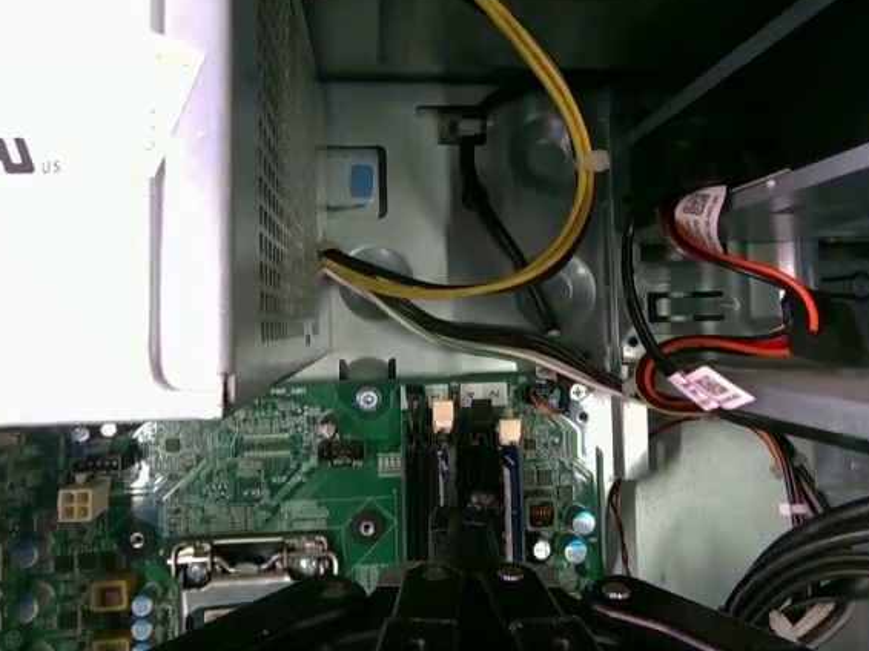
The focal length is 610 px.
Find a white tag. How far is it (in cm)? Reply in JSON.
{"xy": [699, 209], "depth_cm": 16.0}
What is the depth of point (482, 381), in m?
0.21
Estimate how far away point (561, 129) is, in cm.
22.8
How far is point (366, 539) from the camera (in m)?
0.20
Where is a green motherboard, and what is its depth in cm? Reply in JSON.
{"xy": [95, 539], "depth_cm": 19.7}
